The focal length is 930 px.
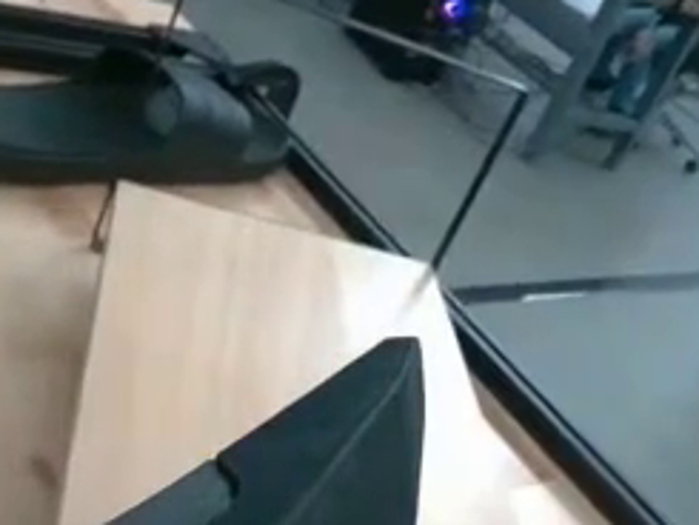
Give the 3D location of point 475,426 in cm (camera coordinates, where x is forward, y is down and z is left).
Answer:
(49.1, 8.6, -6.7)

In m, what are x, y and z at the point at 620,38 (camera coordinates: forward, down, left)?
(3.798, -0.957, -1.149)

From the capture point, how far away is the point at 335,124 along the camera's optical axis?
10.853ft

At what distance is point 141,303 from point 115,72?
269mm

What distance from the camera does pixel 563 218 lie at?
133.03 inches

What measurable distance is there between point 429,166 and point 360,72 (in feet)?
2.447

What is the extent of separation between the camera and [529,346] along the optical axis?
2.511 m

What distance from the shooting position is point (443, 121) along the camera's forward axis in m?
3.744

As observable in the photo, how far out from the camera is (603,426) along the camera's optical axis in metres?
2.296

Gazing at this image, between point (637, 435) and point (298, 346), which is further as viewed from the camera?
point (637, 435)

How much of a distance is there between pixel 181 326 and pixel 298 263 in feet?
0.344

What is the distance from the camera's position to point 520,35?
3954 millimetres

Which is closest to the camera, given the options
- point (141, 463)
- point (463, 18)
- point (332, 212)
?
point (141, 463)

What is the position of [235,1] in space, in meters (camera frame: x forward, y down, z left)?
(4.006, -1.089, 0.452)

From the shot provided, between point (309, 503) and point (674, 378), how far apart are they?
2777 millimetres

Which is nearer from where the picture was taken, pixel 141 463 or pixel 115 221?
pixel 141 463

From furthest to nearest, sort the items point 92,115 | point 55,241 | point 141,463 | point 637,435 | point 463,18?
point 463,18 → point 637,435 → point 92,115 → point 55,241 → point 141,463

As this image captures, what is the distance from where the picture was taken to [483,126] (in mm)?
3900

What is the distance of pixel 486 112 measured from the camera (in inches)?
157.02

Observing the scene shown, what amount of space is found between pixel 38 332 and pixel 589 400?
205.6 cm

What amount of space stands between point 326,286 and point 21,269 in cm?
15.9

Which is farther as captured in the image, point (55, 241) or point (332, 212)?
point (332, 212)

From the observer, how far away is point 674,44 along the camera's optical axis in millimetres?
3888
